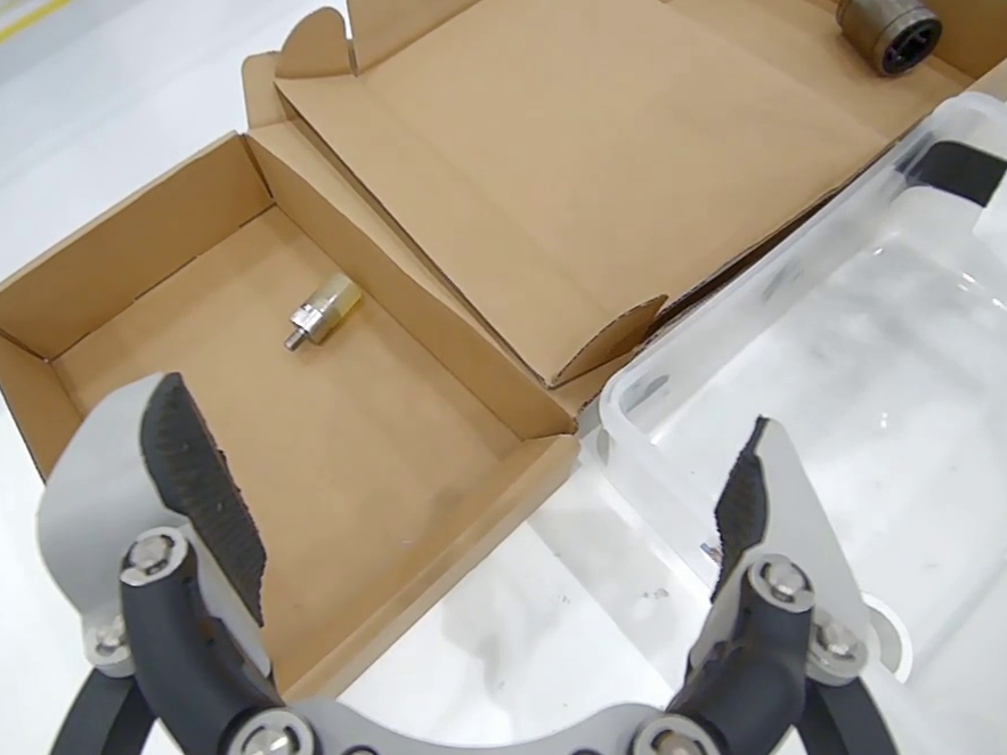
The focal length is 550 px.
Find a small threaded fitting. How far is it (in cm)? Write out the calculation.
Location: (324, 309)
Edge pixels: (286, 348), (352, 282)
Apparent size = √((352 - 286)² + (348 - 282)²) = 93 px
Real size ≈ 6.1 cm
Depth = focal length · real size / apparent size = 550 · 6.1 / 93 = 36.1 cm
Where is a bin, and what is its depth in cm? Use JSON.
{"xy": [901, 372], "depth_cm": 31.8}
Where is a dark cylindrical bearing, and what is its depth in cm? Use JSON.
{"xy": [886, 23], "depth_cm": 39.9}
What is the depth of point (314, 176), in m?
0.348
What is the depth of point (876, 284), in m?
0.345
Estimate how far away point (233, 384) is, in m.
0.361
